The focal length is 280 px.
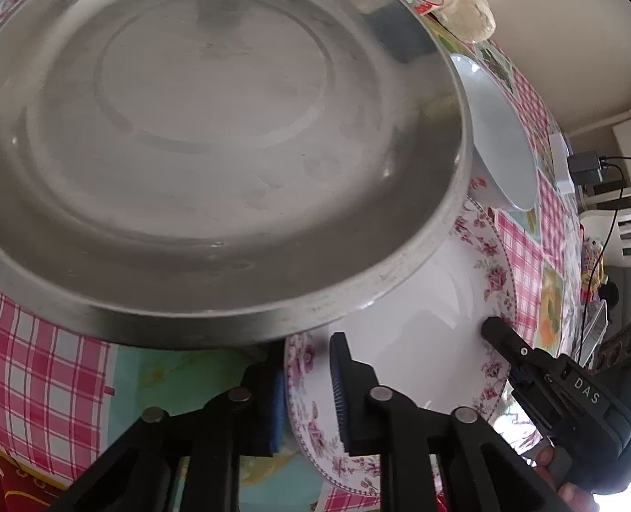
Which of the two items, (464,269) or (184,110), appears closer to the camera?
(184,110)

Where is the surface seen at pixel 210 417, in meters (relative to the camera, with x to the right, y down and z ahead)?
(-0.028, 0.043, 0.062)

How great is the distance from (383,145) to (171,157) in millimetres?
92

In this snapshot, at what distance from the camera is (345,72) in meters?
0.125

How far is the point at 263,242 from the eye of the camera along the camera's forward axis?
0.312ft

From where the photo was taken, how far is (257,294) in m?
0.067

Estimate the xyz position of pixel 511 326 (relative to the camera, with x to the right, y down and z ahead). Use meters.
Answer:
(0.147, 0.050, 0.169)

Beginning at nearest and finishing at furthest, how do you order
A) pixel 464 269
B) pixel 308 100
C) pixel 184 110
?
pixel 184 110 < pixel 308 100 < pixel 464 269

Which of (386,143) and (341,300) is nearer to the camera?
(341,300)

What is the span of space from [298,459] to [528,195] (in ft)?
0.738

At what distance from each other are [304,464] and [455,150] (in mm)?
169

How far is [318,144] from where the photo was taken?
11.4cm

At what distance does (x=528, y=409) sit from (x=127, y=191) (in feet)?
1.017

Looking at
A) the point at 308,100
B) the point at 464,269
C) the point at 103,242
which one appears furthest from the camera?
the point at 464,269

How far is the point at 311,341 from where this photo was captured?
12.0cm

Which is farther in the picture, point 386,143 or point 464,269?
point 464,269

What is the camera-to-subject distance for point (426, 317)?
0.524 feet

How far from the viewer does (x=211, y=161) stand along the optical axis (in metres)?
0.094

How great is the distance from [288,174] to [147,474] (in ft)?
0.354

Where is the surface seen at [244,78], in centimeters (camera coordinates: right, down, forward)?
(-3.0, -7.8, 10.3)

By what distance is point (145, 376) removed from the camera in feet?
0.316

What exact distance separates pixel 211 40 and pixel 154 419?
0.502ft

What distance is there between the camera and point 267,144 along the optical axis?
10.4 centimetres
